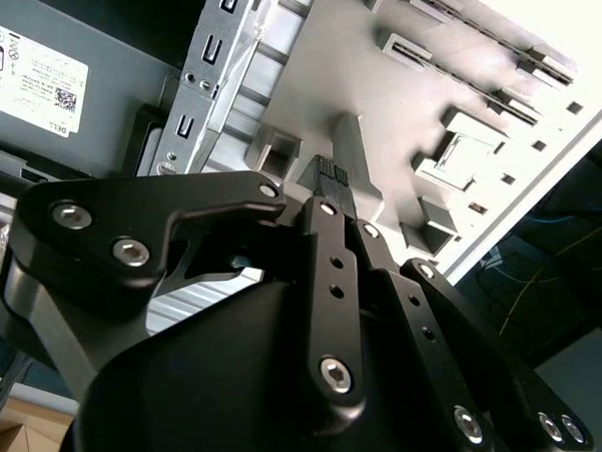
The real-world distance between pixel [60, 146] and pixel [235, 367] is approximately 7.6 inches.
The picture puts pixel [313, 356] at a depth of 2.7 inches.
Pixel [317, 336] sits 2.8 inches from the camera.
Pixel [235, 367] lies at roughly 2.6 inches from the camera.
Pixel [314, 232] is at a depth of 4.4 inches.
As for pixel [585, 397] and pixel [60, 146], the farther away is pixel [585, 397].
